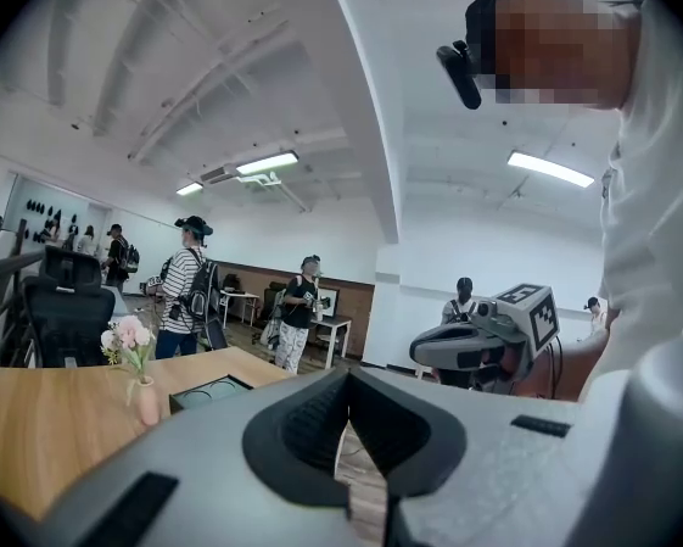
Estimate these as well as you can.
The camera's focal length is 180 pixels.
1. Please report the distance between the lens and the surface at (x=357, y=322). Reply in plain English.
From the viewpoint of this photo, the surface at (x=357, y=322) is 10.5 ft away.
2. Please report the distance between the lens and the container @ (x=213, y=394). Reply in plain English.
From the viewpoint of this photo, the container @ (x=213, y=394) is 1.4 ft away.
3. Please report the distance between the lens and the surface at (x=336, y=284). Reply in plain English.
From the viewpoint of this photo, the surface at (x=336, y=284) is 11.2 ft away.
4. Please report the distance between the lens and the surface at (x=303, y=361). Reply in plain English.
From the viewpoint of this photo, the surface at (x=303, y=361) is 8.6 ft away.
5. Please report the distance between the lens and the surface at (x=217, y=239). Reply in plain English.
From the viewpoint of this photo, the surface at (x=217, y=239) is 15.2 ft away.
6. Please report the distance between the lens and the surface at (x=236, y=245). Reply in plain English.
From the viewpoint of this photo, the surface at (x=236, y=245) is 14.3 ft away.
7. From this vantage point, how far off is the surface at (x=244, y=184)? Reply in plain English.
The estimated depth of the surface at (x=244, y=184) from the camera is 11.3 ft.
8. What distance is the surface at (x=415, y=206) from the camera at? Reply in plain English.
From where the picture was taken, the surface at (x=415, y=206) is about 10.0 ft away.
